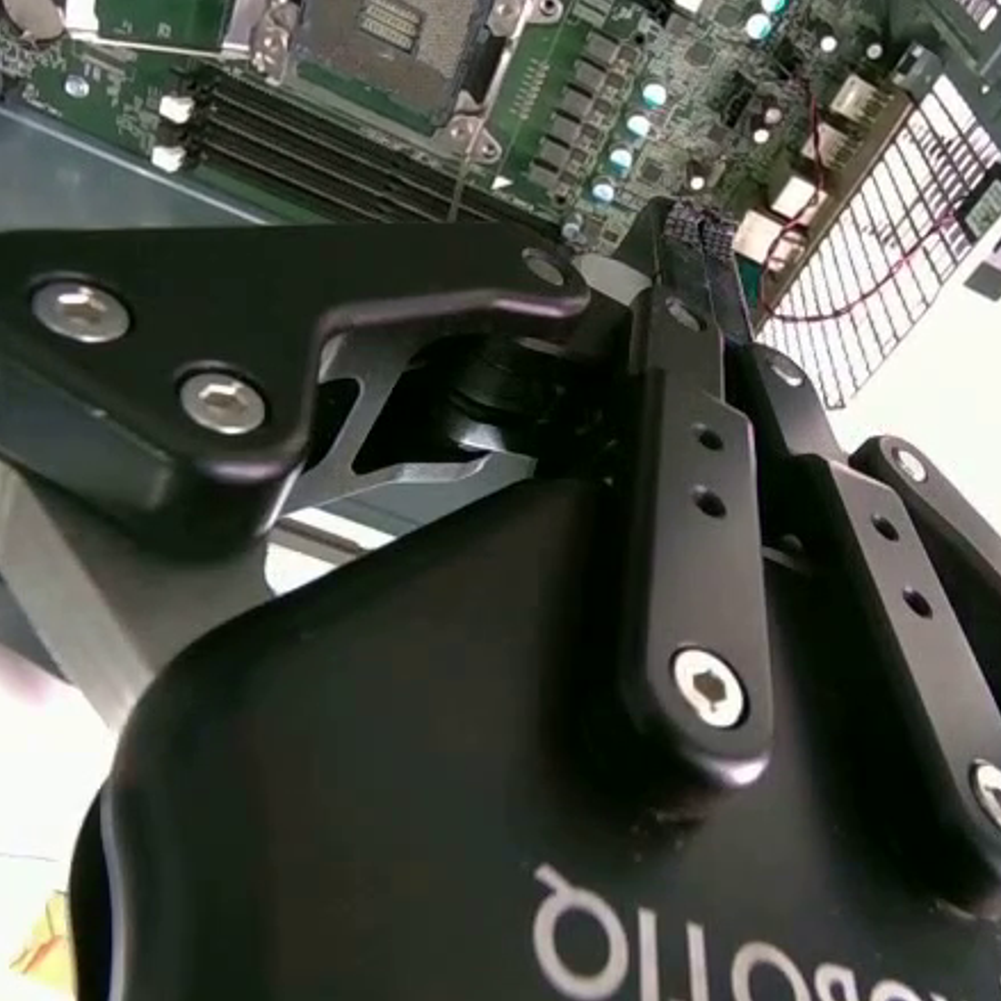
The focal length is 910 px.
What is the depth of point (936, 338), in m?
0.208
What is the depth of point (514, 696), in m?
0.070
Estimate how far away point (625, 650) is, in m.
0.069
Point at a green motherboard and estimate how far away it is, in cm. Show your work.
Position in the image: (557, 71)
Edge pixels: (14, 80), (844, 80)
Apparent size = 844 - 14 = 830 px
Actual size ≈ 30.2 cm
Distance from the camera = focal length * actual size / apparent size = 910 * 30.2 / 830 = 33.1 cm
